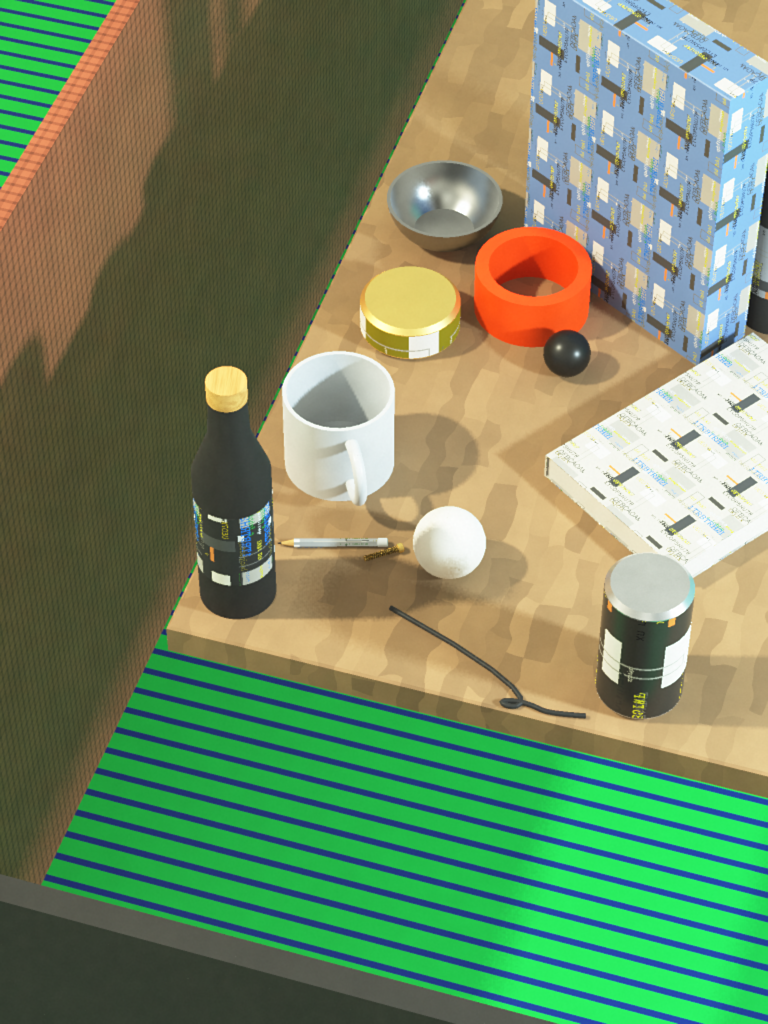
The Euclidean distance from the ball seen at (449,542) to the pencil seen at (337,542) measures ten centimetres.
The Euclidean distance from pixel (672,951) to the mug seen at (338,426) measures seventy-seven centimetres.
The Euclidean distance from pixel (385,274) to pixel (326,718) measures seventy-three centimetres.
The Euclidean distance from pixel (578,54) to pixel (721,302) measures twenty-four centimetres.
